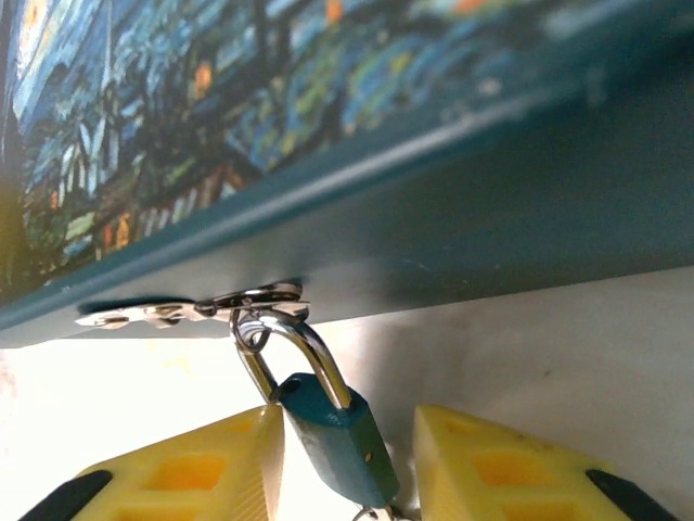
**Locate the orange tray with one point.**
Not in view.

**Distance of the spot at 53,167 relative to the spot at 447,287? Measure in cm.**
6.8 cm.

